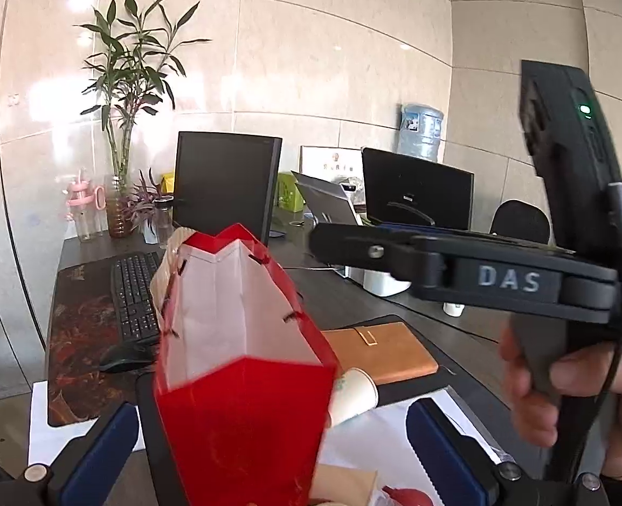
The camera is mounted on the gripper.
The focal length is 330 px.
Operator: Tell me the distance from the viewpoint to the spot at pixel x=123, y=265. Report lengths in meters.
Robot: 0.848 m.
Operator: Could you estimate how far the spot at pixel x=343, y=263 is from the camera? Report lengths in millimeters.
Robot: 146 mm.
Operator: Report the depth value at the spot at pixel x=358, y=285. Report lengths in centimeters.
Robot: 90.1 cm.
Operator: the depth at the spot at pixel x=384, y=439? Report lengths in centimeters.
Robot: 41.9 cm.
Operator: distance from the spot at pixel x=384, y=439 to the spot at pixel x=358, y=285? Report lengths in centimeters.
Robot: 51.4 cm.
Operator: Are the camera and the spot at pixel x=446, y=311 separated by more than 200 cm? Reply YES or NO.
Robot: NO.
